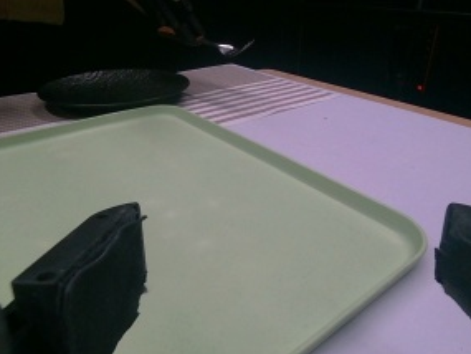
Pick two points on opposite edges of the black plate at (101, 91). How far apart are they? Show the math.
True size ≈ 20.1 cm
Opposite edges: (38, 90), (180, 90)
Size in the image = 180 - 38 = 142 px
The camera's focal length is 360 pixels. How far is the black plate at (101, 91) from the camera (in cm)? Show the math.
Distance from the camera = focal length · true size / size in the image = 360 · 20.1 / 142 = 51.0 cm
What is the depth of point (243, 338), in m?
0.179
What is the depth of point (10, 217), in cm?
26.7
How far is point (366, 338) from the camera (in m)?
0.182
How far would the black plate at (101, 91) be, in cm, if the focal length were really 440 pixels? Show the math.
Distance from the camera = focal length · true size / size in the image = 440 · 20.1 / 142 = 62.3 cm
